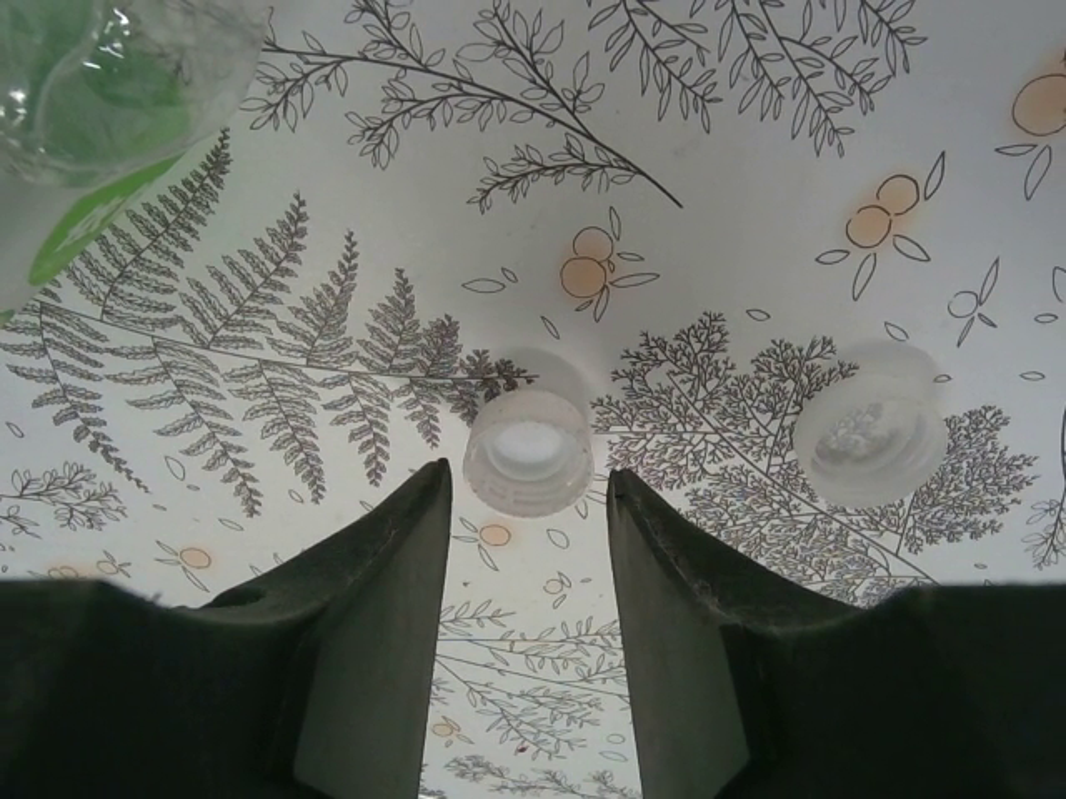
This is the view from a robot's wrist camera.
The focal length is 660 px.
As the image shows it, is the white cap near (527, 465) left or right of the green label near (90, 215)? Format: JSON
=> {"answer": "right"}
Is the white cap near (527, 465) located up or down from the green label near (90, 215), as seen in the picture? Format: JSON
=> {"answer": "down"}
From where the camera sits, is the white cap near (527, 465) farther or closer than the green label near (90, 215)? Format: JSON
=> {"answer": "farther"}
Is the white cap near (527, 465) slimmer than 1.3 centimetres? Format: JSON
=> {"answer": false}
